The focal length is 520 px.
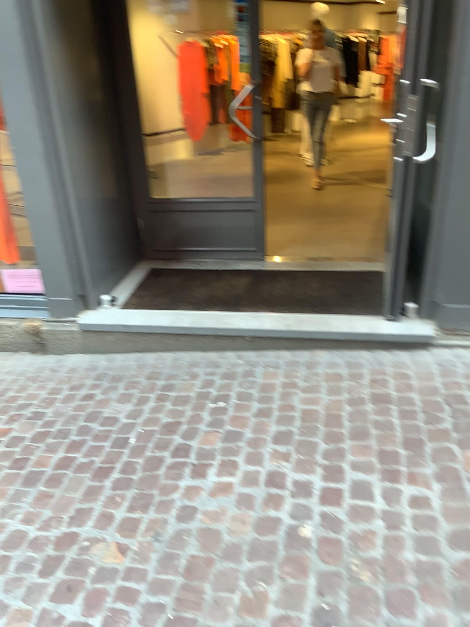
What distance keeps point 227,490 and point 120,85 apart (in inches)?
111

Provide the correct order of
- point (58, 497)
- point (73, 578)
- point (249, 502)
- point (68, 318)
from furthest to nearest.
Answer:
1. point (68, 318)
2. point (58, 497)
3. point (249, 502)
4. point (73, 578)

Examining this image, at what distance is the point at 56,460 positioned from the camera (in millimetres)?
2344

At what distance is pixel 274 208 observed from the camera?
4.95 metres

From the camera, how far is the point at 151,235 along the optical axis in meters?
3.95

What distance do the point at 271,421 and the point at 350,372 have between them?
21.4 inches

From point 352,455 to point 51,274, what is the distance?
2022mm

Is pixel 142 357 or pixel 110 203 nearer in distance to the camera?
pixel 142 357

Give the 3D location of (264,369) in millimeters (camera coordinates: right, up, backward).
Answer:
(165, -342, -2807)

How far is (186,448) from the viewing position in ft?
7.59

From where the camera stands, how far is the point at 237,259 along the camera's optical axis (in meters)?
3.83

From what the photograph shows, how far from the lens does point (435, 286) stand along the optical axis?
9.02ft

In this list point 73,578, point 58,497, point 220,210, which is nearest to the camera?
point 73,578

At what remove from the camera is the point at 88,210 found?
10.8 ft

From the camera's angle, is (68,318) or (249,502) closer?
(249,502)

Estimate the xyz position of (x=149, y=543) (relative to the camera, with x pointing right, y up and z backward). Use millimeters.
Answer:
(-306, -858, -1875)

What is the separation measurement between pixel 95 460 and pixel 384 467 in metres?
1.24

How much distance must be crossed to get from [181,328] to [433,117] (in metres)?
1.73

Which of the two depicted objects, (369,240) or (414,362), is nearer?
(414,362)

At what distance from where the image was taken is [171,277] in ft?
11.9

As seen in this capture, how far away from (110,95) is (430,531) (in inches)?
126

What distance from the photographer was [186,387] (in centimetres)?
276

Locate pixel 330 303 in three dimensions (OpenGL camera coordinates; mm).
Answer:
(577, 18, -3100)
